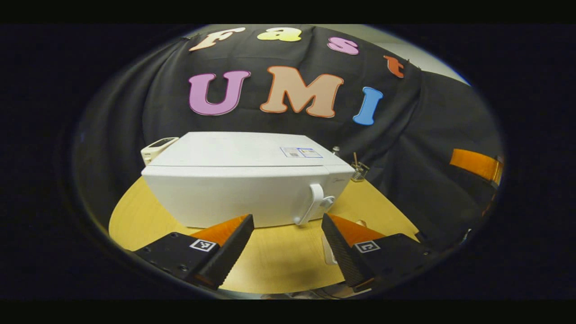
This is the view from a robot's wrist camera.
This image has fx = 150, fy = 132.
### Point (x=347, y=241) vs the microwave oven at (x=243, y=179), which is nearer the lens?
point (x=347, y=241)

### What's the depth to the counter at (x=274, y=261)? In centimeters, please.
~26.2 cm

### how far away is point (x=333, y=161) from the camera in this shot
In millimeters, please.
~314 mm

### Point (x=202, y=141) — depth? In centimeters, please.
~30.8 cm

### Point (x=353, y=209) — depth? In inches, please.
~18.5 in

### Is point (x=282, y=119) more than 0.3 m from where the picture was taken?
yep

